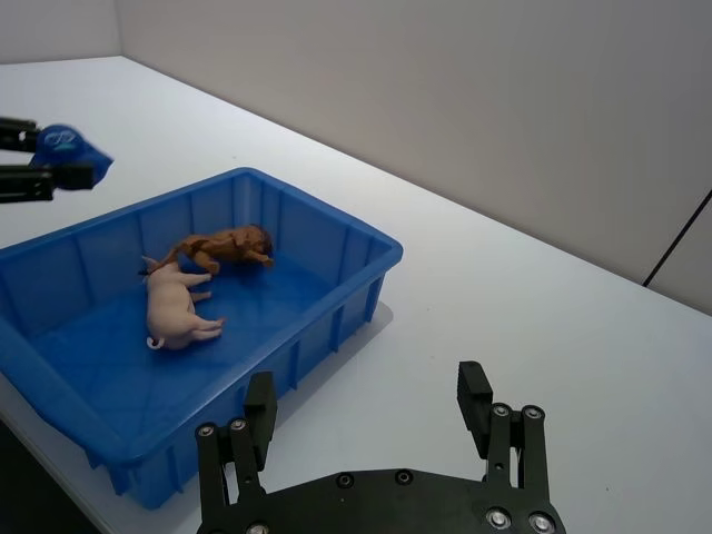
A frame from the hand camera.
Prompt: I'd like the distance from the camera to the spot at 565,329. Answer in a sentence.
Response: In camera coordinates, the spot at 565,329 has a depth of 16.2 inches.

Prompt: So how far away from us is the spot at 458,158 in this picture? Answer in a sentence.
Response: The camera sees the spot at 458,158 at a depth of 22.4 inches.

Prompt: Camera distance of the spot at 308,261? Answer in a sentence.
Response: The estimated depth of the spot at 308,261 from the camera is 16.1 inches.

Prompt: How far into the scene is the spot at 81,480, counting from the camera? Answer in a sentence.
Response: Measured from the camera, the spot at 81,480 is 9.5 inches away.

